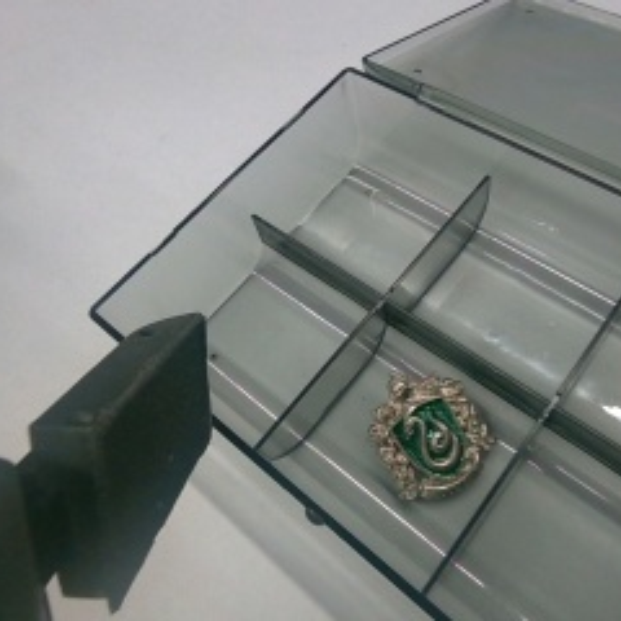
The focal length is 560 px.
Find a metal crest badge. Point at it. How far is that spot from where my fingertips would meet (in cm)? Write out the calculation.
Where the fingertips would meet: pixel (413, 353), depth ≈ 11.2 cm
Metal crest badge: pixel (433, 438), depth ≈ 16.7 cm
Forward = object depth - fingertip depth = 16.7 - 11.2 = 5.5 cm
Right of the fingertips ≈ 1.1 cm
Down from the fingertips ≈ 3.0 cm
Distance = √(forward² + right² + down²) = √(5.5² + 1.1² + 3.0²) = 6.4 cm
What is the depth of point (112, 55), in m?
0.294
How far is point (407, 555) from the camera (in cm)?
16.2
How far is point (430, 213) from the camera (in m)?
0.218
